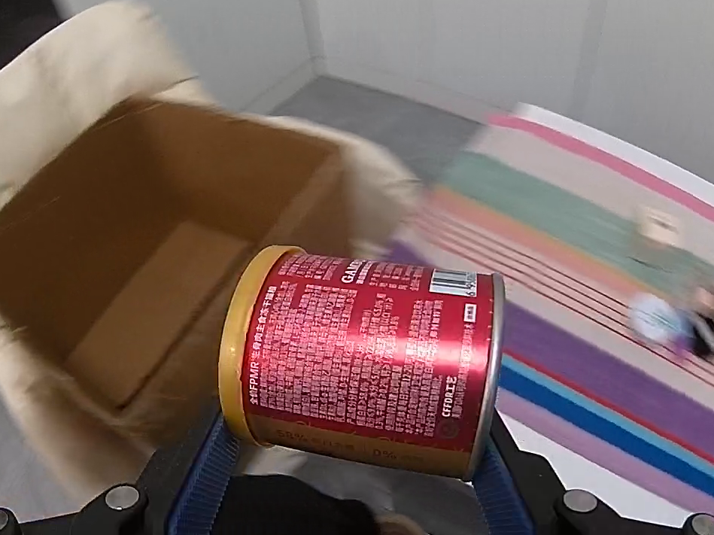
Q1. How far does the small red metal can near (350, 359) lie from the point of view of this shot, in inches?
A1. Looks like 3.7 in.

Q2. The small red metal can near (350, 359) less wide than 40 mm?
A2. no

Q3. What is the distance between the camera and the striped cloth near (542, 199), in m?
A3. Roughly 0.528 m from the viewpoint.

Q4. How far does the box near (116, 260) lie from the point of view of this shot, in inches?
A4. Depth: 21.4 in.

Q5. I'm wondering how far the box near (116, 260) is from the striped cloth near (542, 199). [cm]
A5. It comes to 54.3 cm.

